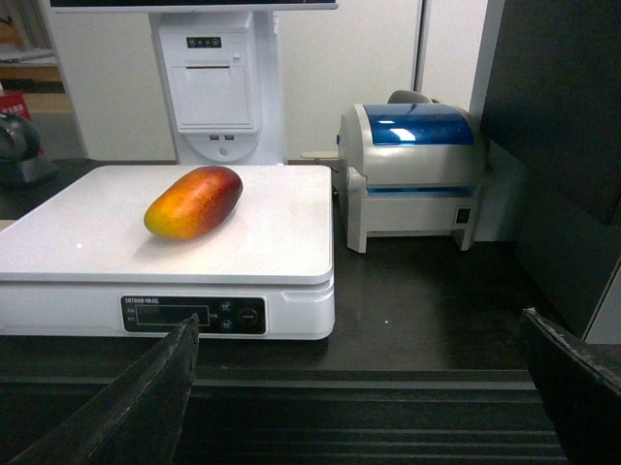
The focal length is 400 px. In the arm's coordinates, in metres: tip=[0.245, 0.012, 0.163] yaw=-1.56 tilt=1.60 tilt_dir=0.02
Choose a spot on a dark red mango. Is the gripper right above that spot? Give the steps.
Dark red mango: at (195, 202)
Spot straight below the gripper: below the image
Offset right in the image: about -0.130 m
Offset up in the image: about 0.264 m
Image right, in the arm's axes = (cos(yaw), sin(yaw)) = (cos(-1.56), sin(-1.56)) = (0.011, -1.000)
Image up, in the arm's axes = (-sin(yaw), cos(yaw)) = (1.000, 0.011)
Move = offset right * image right + offset up * image up = -0.130 * (0.011, -1.000) + 0.264 * (1.000, 0.011) = (0.263, 0.133) m
New position = tip + move = (0.245, 0.012) + (0.263, 0.133) = (0.508, 0.145) m
Length of the move = sqrt(0.263^2 + 0.133^2) = 0.295 m
Lined up (within 0.02 m)? 0.295 >= 0.02, so no
